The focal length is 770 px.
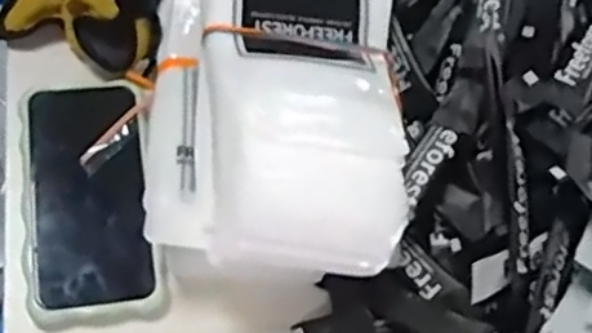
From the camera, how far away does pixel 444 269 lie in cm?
47.1

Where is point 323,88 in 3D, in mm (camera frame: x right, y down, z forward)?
(15, -44, 433)

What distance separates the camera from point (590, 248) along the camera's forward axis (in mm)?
451

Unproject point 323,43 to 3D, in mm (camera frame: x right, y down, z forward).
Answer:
(16, -75, 471)

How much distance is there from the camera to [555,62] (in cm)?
47.5

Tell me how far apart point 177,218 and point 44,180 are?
0.102 m

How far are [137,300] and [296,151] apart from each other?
0.448 feet

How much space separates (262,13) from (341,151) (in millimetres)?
108

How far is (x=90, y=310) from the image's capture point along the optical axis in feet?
1.453

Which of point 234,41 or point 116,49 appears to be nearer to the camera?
point 234,41

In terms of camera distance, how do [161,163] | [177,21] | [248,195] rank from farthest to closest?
[177,21] → [161,163] → [248,195]

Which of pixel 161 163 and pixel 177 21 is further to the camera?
pixel 177 21

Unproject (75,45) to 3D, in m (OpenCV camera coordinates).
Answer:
(-0.151, -0.082, 0.515)

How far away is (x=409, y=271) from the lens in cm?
47.1

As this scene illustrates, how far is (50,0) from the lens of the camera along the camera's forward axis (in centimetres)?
51.2

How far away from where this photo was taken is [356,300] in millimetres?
467

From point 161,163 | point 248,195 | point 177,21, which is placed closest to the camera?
point 248,195

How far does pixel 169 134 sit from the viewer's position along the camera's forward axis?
45.2cm

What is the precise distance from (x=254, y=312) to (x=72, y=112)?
6.75 inches

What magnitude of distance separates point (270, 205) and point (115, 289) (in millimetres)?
123

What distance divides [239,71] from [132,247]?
12.9 cm

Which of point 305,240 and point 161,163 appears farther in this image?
point 161,163

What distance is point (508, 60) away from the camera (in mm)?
488
